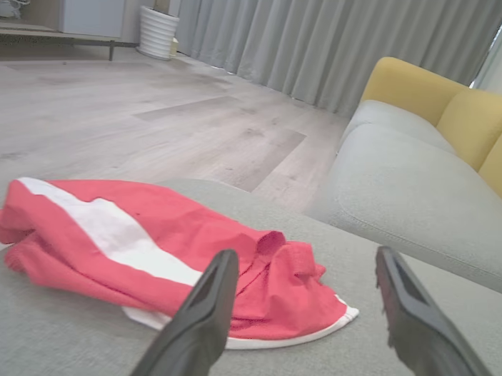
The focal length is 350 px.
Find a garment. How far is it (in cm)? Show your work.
Pixel: (118, 242)
Edge pixels: (6, 200), (343, 325)
Apparent size = sqrt((343 - 6)^2 + (325 - 200)^2) = 359 px
Physical size ≈ 28.3 cm
Distance from the camera = focal length * physical size / apparent size = 350 * 28.3 / 359 = 27.6 cm
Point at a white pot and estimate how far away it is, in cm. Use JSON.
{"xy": [156, 23], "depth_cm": 287.7}
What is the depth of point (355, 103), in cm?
359.0
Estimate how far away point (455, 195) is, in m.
0.847
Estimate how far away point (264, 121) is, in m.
2.376
